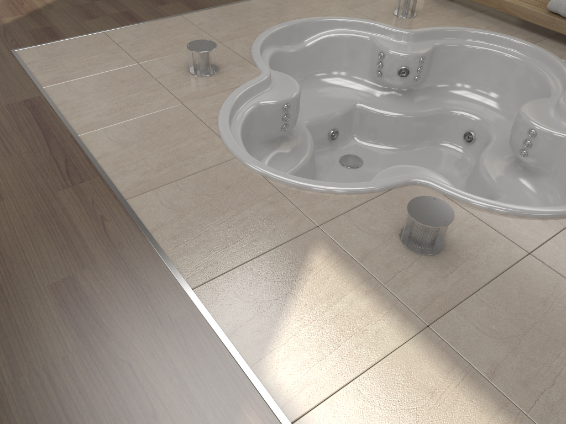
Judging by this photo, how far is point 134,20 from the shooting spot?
9.89ft

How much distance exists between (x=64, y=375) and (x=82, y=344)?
3.6 inches

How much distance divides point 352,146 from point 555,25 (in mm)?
1364

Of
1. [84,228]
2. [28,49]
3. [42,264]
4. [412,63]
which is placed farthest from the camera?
[412,63]

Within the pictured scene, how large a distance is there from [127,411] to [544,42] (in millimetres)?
3023

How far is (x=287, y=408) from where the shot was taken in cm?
121

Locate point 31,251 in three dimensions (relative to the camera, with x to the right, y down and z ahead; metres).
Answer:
(-0.81, 0.13, 1.57)

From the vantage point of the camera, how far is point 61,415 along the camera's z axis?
1180 millimetres

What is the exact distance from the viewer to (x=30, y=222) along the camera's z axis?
1.67 meters

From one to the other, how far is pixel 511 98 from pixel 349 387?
2435 millimetres

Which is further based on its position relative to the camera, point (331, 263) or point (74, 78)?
point (74, 78)

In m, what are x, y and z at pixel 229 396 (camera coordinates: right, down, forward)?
(-0.13, 0.46, 1.23)

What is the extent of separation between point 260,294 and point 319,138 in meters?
1.76

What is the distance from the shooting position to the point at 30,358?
4.24 feet

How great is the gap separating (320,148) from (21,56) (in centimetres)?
175

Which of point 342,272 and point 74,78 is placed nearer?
point 342,272

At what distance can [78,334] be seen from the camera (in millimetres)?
1348

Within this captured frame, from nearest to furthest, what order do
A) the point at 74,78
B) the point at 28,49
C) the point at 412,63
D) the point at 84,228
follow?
the point at 84,228 → the point at 74,78 → the point at 28,49 → the point at 412,63

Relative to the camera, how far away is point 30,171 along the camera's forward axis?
1875mm

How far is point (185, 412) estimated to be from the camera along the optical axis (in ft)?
3.92

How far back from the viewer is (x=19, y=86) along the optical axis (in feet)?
7.73

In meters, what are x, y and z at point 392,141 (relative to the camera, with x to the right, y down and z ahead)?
(0.71, -0.45, 3.16)

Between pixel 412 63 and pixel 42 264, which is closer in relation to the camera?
pixel 42 264
